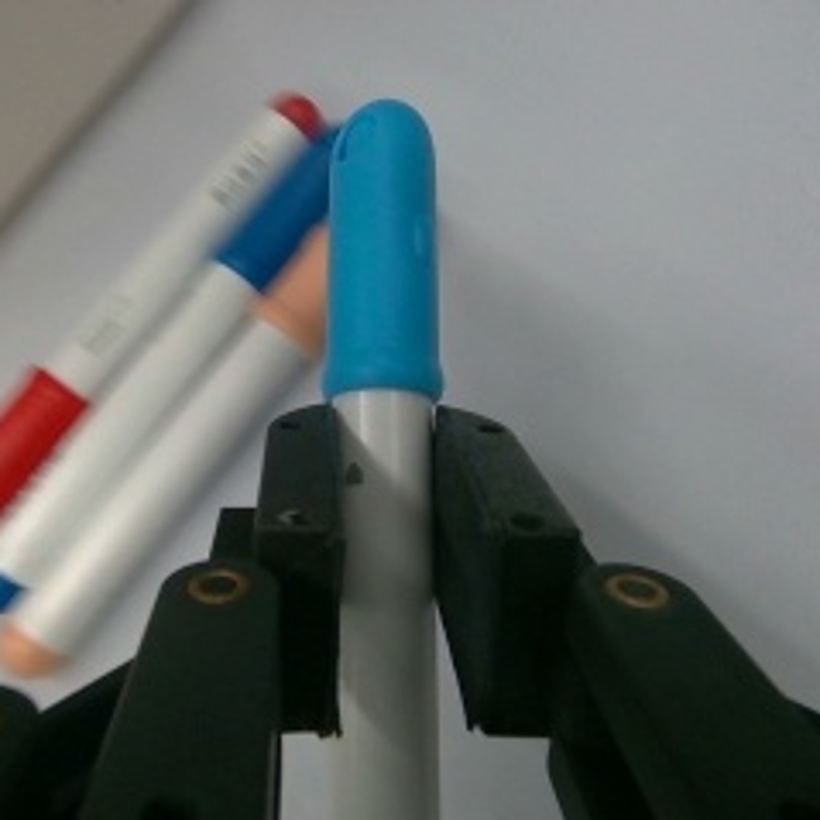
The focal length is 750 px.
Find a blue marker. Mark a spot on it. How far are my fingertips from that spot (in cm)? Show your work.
Where the fingertips would meet: pixel (367, 469), depth ≈ 11.2 cm
Blue marker: pixel (94, 458), depth ≈ 15.7 cm
Ahead = object depth - fingertip depth = 15.7 - 11.2 = 4.5 cm
Right of the fingertips ≈ -5.4 cm
Down from the fingertips ≈ 0.1 cm
Straight-line distance = √(ahead² + right² + down²) = √(4.5² + (-5.4)² + 0.1²) = 7.0 cm
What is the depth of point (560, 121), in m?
0.176
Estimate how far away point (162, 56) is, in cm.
20.2
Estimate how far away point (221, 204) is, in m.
0.170
